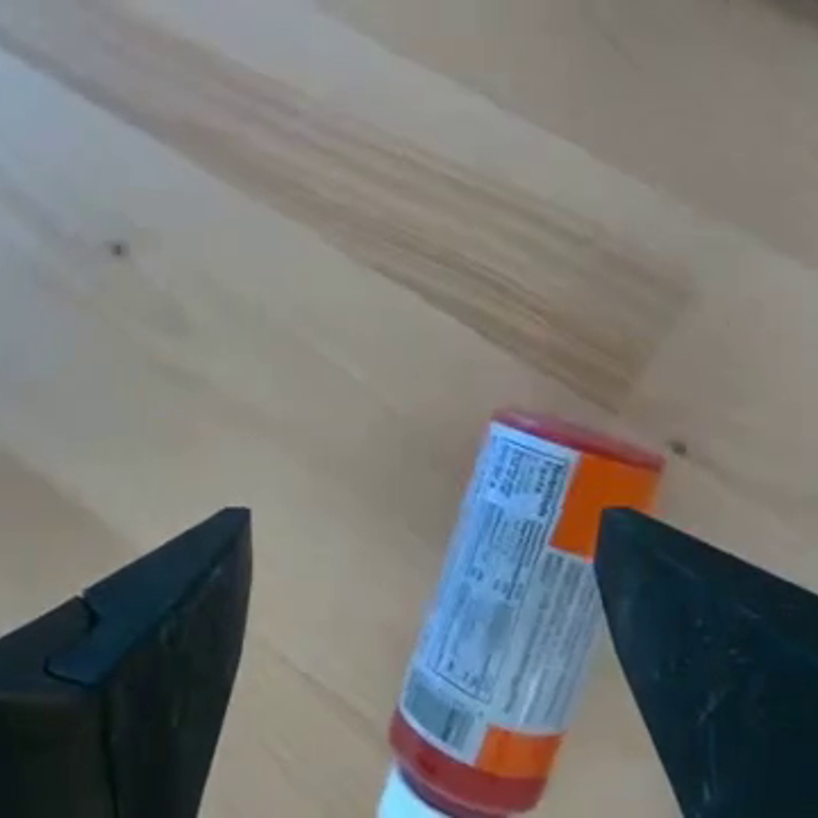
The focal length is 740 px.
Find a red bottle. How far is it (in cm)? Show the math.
Position in the image: (512, 614)
Opposite edges: (433, 606), (586, 657)
Size in the image = sqrt((586 - 433)^2 + (657 - 606)^2) = 161 px
True size: about 3.0 cm
Depth = focal length * true size / size in the image = 740 * 3.0 / 161 = 13.8 cm
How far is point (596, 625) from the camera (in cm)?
14.0
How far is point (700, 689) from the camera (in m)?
0.08
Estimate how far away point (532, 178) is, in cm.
16.6
